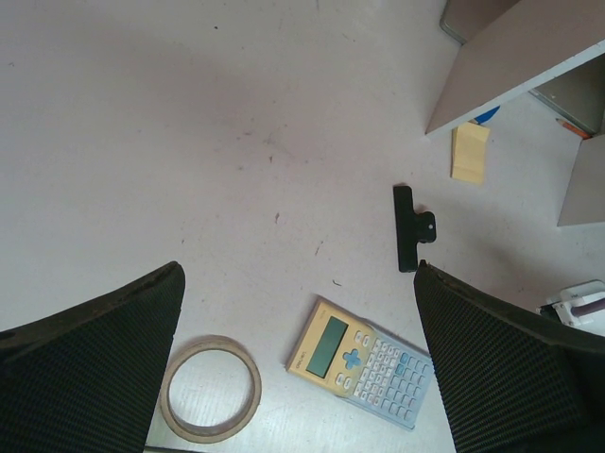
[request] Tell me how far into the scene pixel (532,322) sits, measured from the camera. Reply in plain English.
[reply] The camera sees pixel (532,322) at a depth of 8.3 cm.
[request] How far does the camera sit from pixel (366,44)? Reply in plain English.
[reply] The distance between the lens and pixel (366,44) is 44.9 cm.
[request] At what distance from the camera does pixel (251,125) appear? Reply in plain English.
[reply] Relative to the camera, pixel (251,125) sits at a depth of 39.2 cm.
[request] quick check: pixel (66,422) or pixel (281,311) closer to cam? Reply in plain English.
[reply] Of pixel (66,422) and pixel (281,311), the one in front from the camera's view is pixel (66,422).
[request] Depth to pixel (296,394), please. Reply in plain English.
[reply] The camera is separated from pixel (296,394) by 37.8 cm.
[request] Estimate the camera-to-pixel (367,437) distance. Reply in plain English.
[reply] The estimated depth of pixel (367,437) from the camera is 39.8 cm.
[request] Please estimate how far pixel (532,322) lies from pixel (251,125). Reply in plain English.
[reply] Straight-line distance, pixel (532,322) to pixel (251,125): 35.1 cm.
